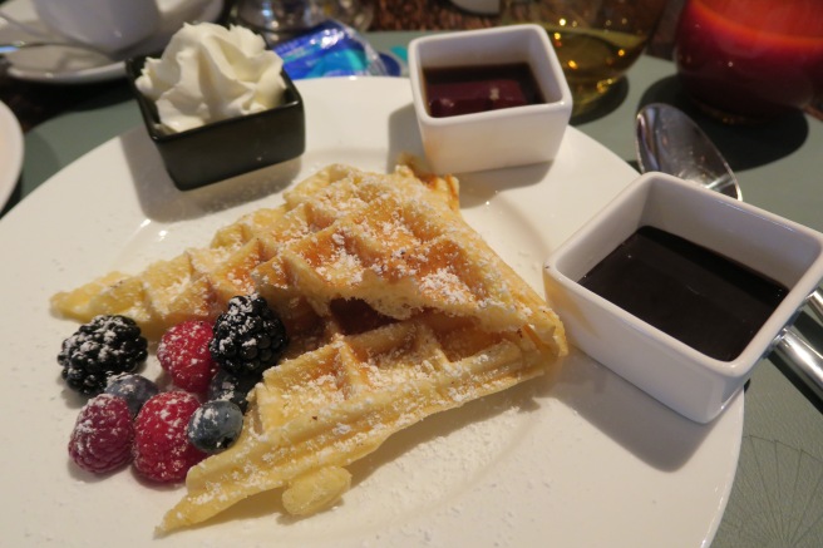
The waffle seen at (343, 326) — real length?
Answer:
0.130 meters
Find the true width of the raspberry seen at (166, 438).
Answer:
0.019 meters
Which is closer to where the photo was taken from, the blackberry seen at (100, 353) or the black square bowl seen at (225, 138)?
Answer:
The blackberry
Width of the white square dish seen at (493, 123) please.
Answer:
0.056 meters
Could you tell me how long the whipped cream swirl seen at (212, 77) is in the real world?
Answer:
0.051 meters
Which has the lower depth value, the raspberry seen at (166, 438) or the white square dish seen at (493, 123)?
Answer:
The raspberry
